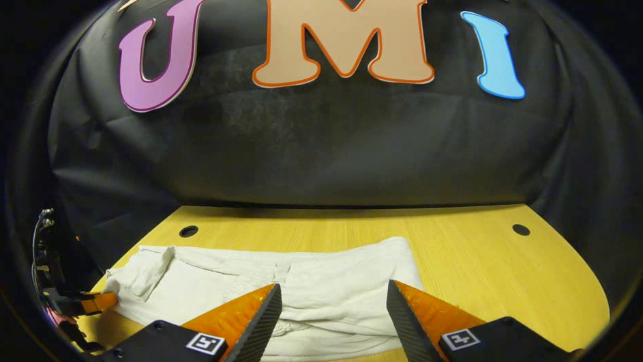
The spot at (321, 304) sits 23.5 cm from the camera.
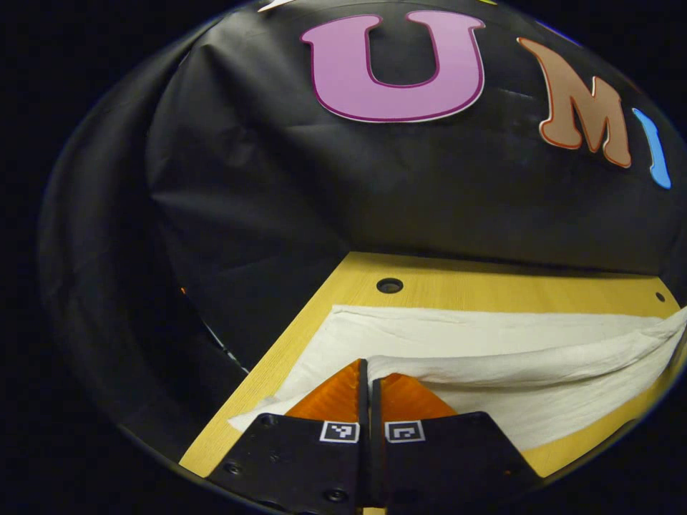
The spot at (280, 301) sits 57.7 cm from the camera.
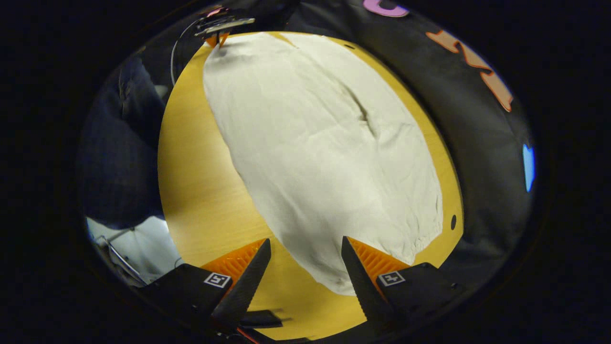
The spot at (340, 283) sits 16.1 cm from the camera.
